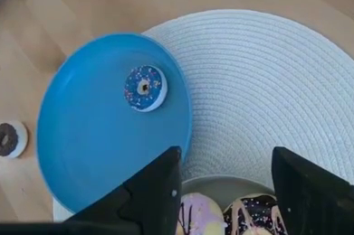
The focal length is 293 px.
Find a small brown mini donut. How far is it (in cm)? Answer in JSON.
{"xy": [5, 139], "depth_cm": 39.6}
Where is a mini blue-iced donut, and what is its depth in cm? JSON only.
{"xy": [144, 87], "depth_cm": 31.2}
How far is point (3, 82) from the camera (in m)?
0.434
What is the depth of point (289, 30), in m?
0.289
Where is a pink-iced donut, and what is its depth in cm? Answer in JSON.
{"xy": [199, 222], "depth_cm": 22.9}
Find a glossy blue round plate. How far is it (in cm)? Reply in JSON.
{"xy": [90, 141], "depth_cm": 34.5}
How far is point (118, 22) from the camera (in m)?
0.372
